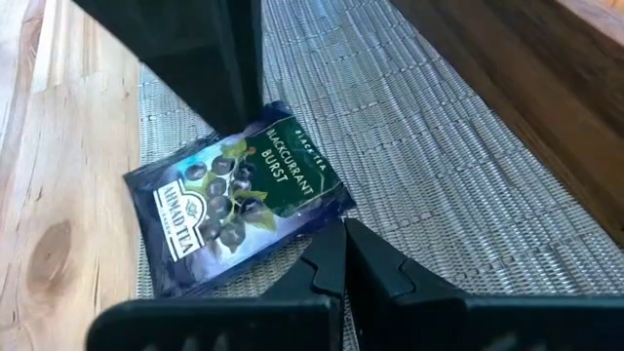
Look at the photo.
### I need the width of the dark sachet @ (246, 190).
roughly 0.071 metres

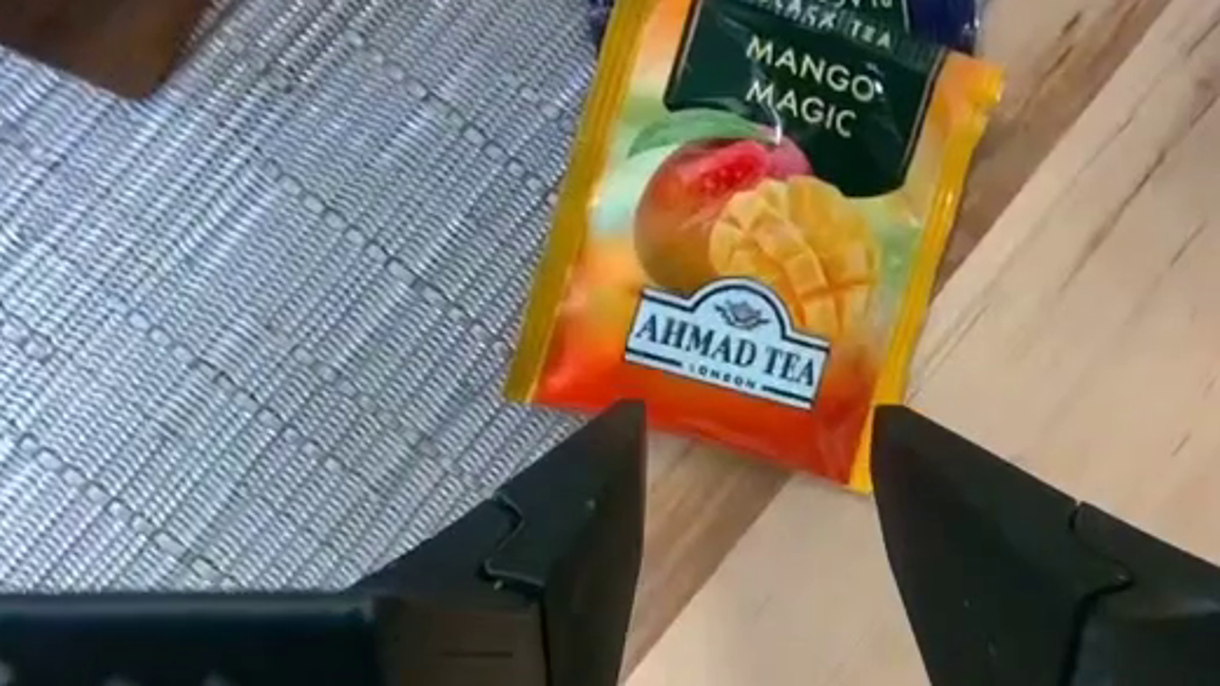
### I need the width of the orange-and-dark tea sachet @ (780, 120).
roughly 0.063 metres

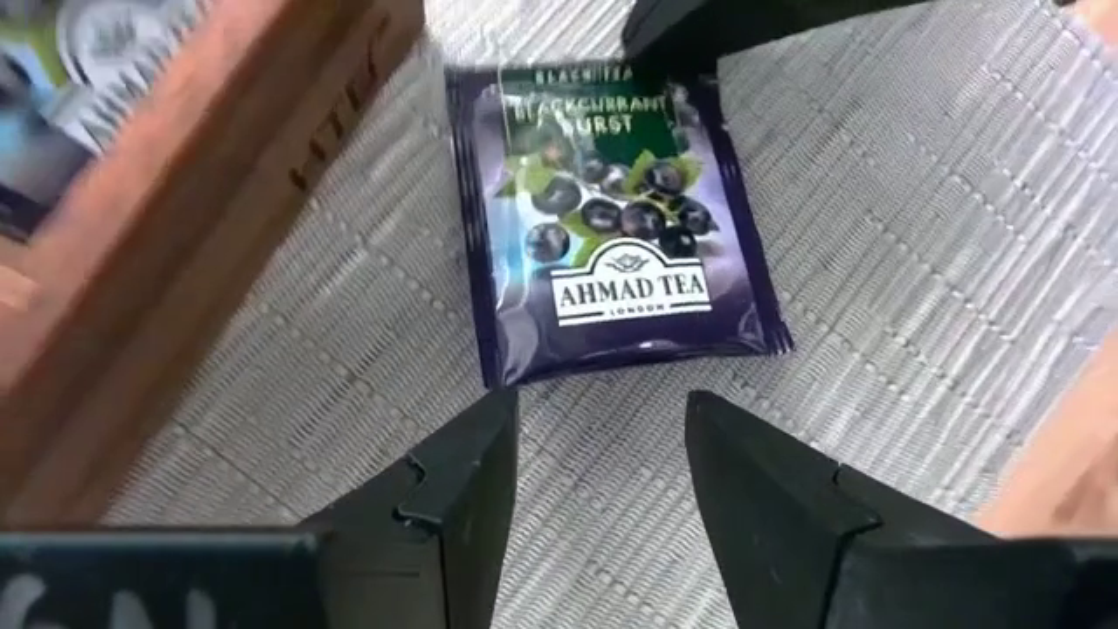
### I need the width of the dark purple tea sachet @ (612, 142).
roughly 0.068 metres

